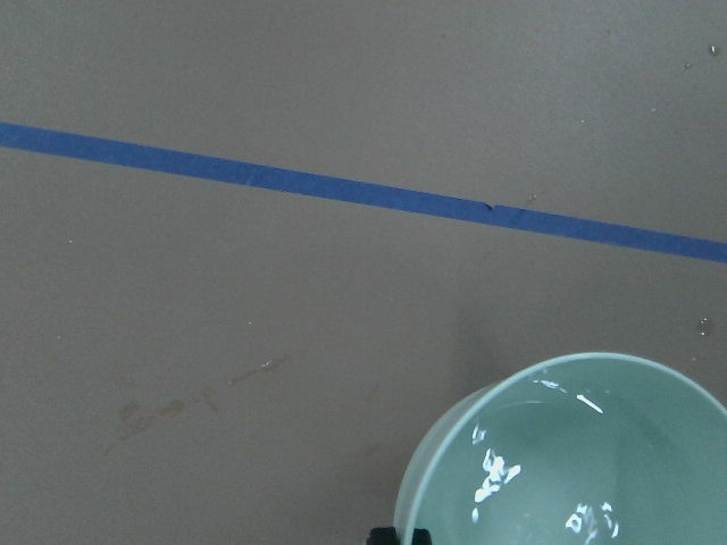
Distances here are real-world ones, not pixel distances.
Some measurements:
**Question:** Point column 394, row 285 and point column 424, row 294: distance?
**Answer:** approximately 1.4 cm

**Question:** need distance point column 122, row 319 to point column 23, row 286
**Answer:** approximately 3.9 cm

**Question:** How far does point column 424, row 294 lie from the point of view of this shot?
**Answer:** approximately 23.4 cm

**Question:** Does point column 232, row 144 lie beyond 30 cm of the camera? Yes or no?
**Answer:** no

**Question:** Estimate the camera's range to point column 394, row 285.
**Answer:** approximately 23.2 cm

